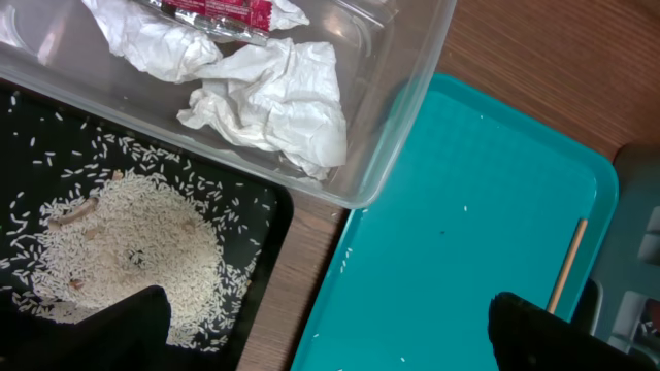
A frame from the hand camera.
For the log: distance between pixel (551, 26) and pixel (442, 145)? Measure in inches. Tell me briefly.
Best guess: 7.4 in.
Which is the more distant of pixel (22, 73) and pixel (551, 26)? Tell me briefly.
Pixel (551, 26) is deeper.
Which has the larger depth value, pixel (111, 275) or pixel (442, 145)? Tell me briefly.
I'd go with pixel (442, 145).
